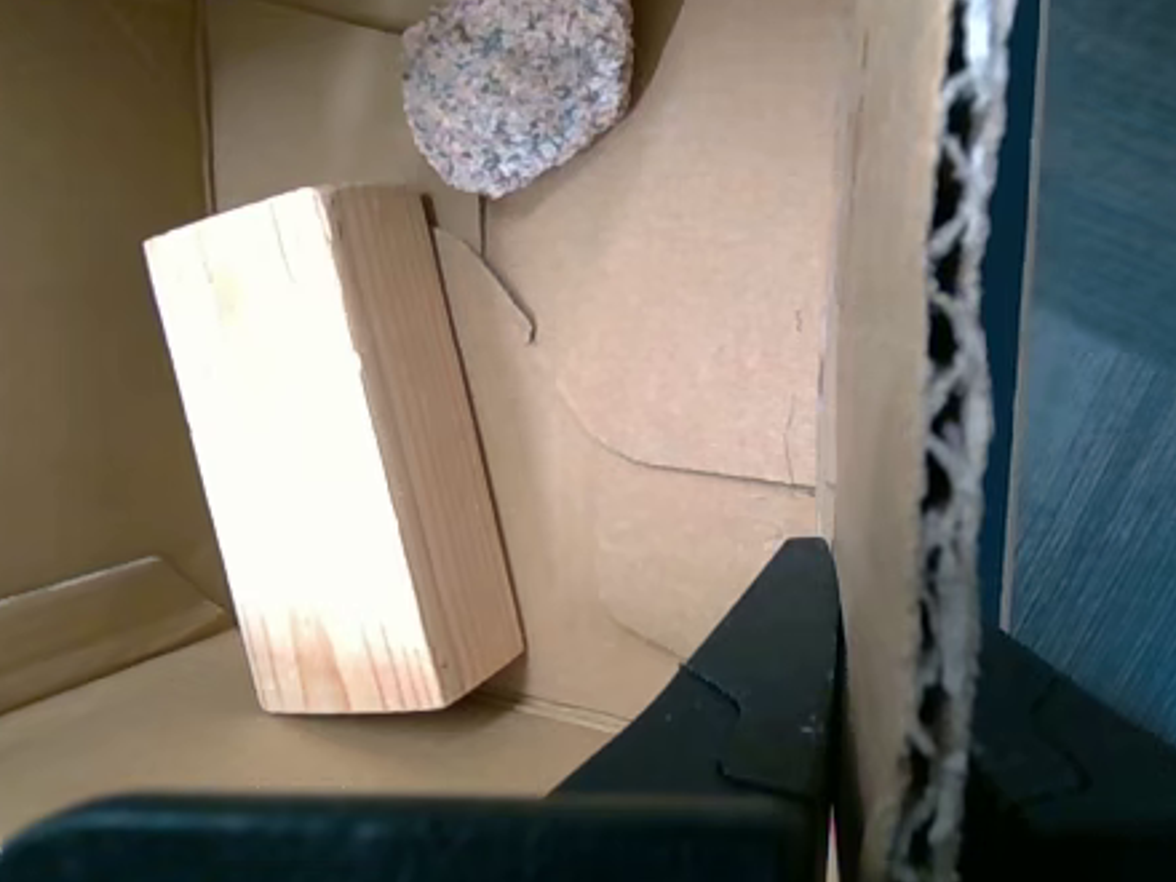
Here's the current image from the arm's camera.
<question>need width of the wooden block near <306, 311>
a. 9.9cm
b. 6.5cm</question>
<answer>b</answer>
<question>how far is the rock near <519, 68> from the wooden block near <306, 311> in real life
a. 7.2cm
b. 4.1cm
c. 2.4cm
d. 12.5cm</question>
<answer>a</answer>
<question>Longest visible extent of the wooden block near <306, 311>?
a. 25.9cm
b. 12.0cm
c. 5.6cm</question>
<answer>b</answer>
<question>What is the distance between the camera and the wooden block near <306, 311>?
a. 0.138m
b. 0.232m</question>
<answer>b</answer>
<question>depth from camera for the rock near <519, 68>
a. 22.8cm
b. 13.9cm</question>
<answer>a</answer>
